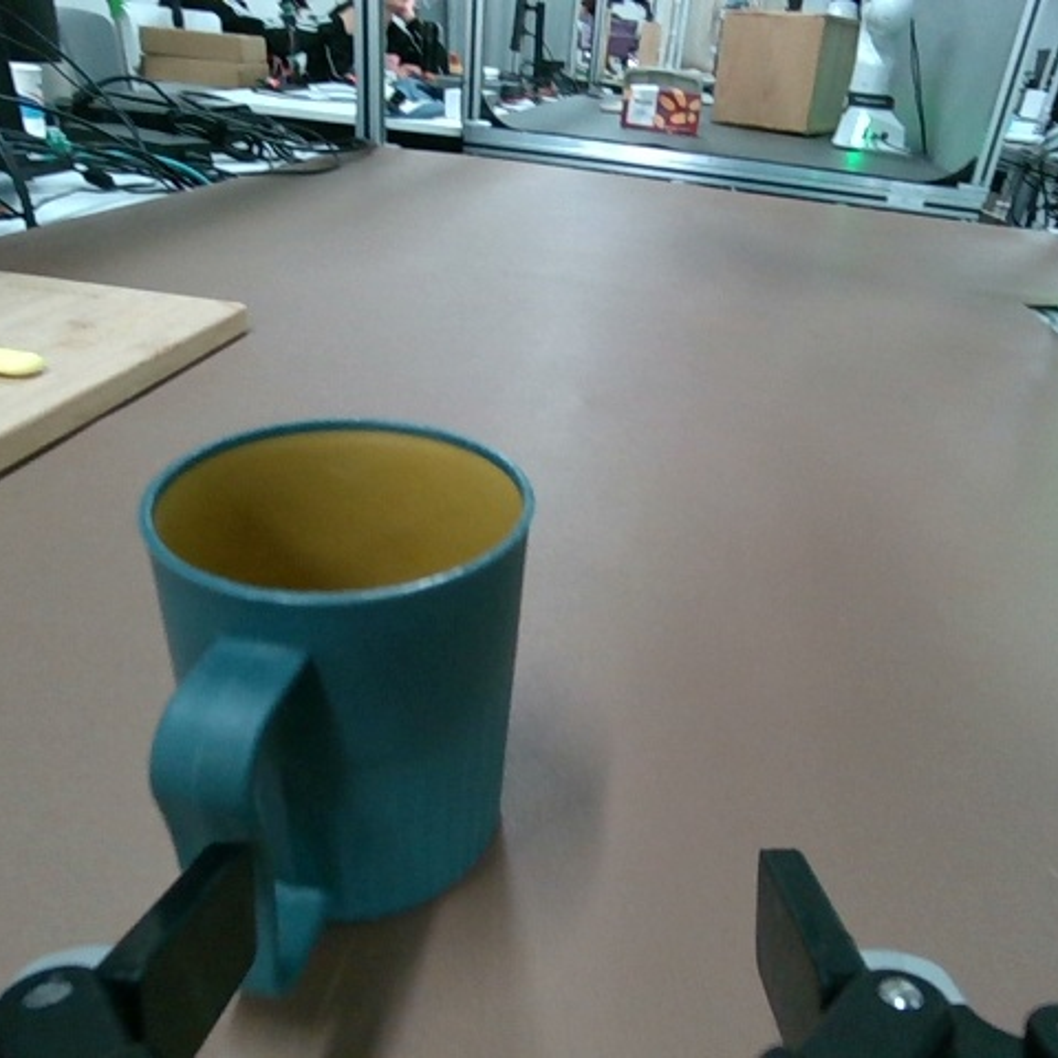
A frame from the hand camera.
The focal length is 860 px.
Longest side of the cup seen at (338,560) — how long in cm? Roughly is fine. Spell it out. Twelve centimetres.
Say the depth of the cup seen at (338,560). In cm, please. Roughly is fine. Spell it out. Twenty-two centimetres.
